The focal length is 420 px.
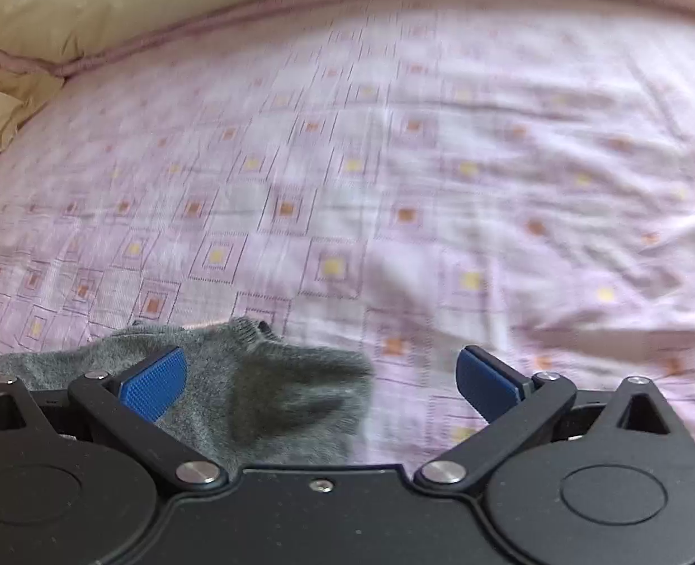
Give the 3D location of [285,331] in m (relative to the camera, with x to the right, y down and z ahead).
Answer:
(-0.035, 0.029, 0.240)

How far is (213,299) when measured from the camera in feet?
0.86

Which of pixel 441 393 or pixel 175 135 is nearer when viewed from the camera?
pixel 441 393

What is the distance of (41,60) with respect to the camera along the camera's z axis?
23.22 inches

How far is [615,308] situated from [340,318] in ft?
0.53

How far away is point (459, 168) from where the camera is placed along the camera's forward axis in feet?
0.92

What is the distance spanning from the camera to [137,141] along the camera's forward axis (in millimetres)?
398

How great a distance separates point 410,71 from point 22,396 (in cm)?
38.8

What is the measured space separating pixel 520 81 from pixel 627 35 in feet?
0.66

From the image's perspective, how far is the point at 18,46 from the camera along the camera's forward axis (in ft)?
1.82

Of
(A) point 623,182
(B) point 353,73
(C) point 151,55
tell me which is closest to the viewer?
(A) point 623,182

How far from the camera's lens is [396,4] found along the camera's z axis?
1.497 ft

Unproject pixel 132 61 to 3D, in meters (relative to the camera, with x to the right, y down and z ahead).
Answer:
(-0.353, -0.361, 0.555)

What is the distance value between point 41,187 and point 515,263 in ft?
1.68

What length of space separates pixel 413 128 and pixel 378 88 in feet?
0.23

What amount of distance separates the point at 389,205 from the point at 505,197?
0.259 feet

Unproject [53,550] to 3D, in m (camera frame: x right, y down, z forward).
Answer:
(-0.036, 0.035, 0.035)

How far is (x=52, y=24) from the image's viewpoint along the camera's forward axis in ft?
1.79

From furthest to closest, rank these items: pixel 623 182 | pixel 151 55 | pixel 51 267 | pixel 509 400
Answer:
pixel 151 55 → pixel 51 267 → pixel 623 182 → pixel 509 400

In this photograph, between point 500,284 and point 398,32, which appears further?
point 398,32

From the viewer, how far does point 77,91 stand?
55.8 cm

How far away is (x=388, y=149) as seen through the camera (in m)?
0.30

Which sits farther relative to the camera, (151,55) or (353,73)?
(151,55)
